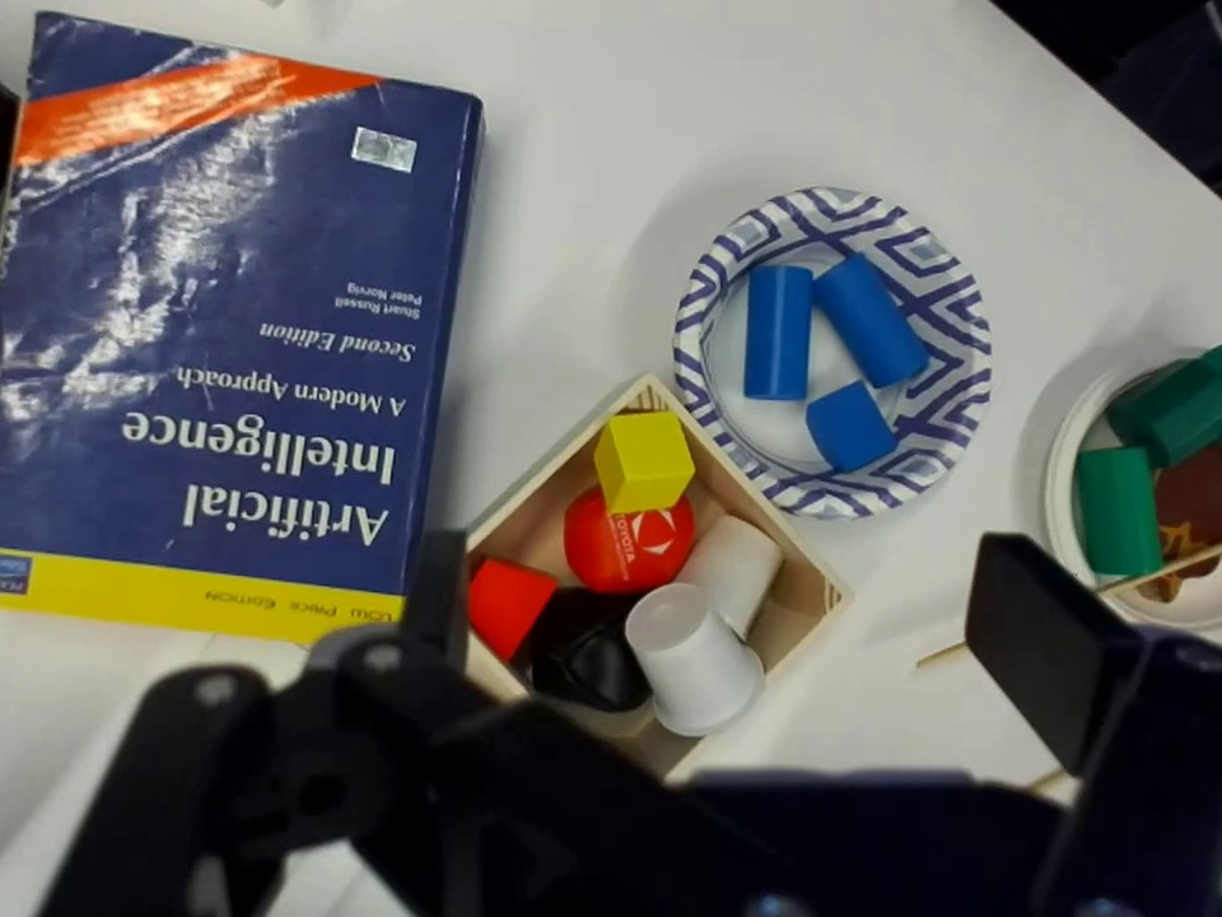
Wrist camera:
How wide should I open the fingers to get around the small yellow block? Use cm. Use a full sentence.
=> In reality, the small yellow block is 4.0 cm wide.
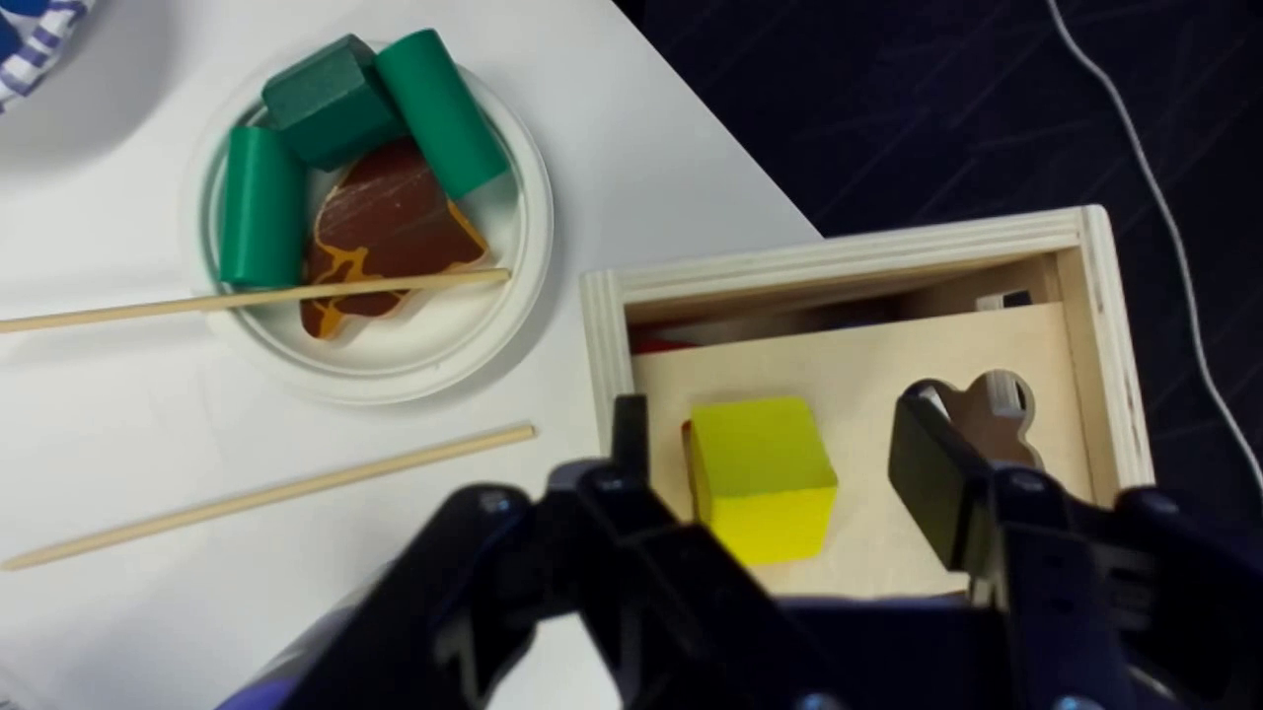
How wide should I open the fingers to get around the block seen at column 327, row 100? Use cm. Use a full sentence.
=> In reality, the block seen at column 327, row 100 is 4.3 cm wide.
